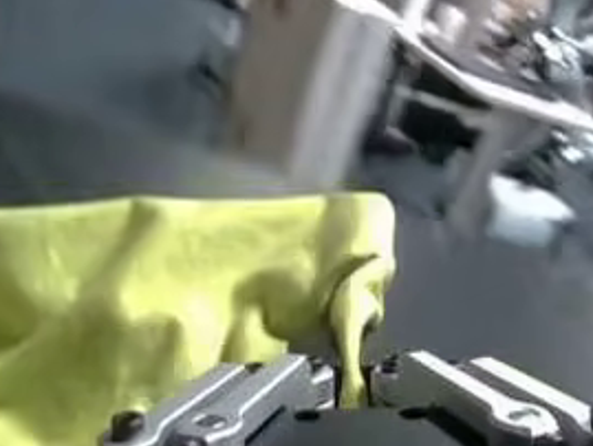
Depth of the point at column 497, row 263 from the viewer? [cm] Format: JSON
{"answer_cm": 57.0}
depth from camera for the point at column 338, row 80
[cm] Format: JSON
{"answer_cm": 125.9}
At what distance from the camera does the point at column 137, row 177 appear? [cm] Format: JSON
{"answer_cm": 46.0}
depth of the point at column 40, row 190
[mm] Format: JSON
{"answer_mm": 401}
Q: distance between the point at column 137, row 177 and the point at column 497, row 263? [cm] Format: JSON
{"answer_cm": 28.7}
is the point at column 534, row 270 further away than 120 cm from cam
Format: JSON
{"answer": false}
